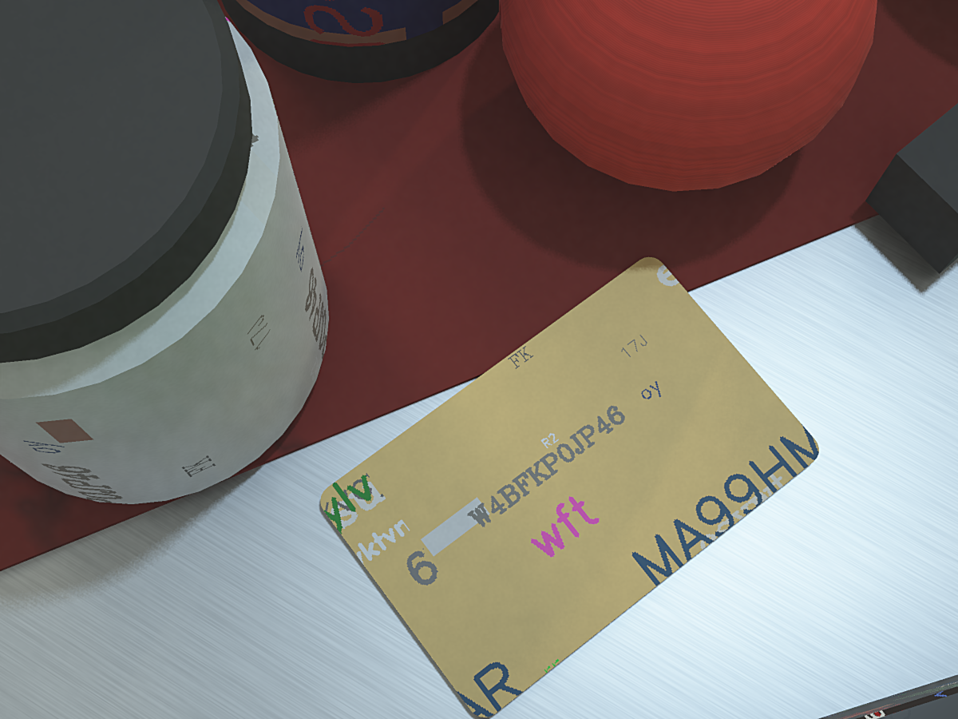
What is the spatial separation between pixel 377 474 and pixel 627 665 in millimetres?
61

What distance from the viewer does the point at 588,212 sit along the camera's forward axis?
0.28 m

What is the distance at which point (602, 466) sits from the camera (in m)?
0.26

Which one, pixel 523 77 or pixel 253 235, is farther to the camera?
pixel 523 77

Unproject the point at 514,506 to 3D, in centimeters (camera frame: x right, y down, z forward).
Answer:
(0.7, 2.9, 25.8)

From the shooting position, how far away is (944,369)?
10.62 inches

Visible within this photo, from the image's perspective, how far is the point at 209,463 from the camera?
0.792ft

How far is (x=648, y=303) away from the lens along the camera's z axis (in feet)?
0.89

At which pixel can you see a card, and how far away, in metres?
(567,483), 0.260 metres

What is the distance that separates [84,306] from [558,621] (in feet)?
0.39

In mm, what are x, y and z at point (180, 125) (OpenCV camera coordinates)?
(-40, -31, 177)

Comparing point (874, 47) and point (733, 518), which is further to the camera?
point (874, 47)

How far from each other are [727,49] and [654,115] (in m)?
0.02

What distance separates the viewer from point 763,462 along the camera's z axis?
261 millimetres

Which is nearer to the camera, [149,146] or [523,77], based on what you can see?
[149,146]

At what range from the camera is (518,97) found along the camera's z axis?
28.7 centimetres

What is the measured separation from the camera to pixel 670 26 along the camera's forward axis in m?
0.22

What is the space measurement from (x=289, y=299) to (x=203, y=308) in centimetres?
3.3
